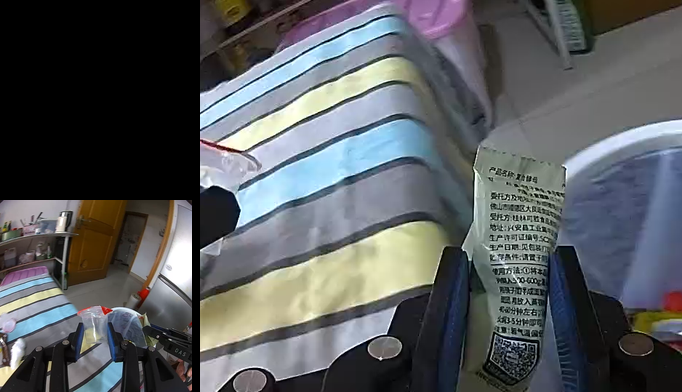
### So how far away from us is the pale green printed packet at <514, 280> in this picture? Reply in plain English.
The estimated depth of the pale green printed packet at <514, 280> from the camera is 114 mm.

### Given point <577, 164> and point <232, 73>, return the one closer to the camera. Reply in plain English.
Looking at point <577, 164> and point <232, 73>, the camera sits closer to point <577, 164>.

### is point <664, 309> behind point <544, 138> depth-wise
no

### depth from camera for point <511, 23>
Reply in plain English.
The estimated depth of point <511, 23> from the camera is 1370 mm.

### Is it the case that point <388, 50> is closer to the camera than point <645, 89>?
yes

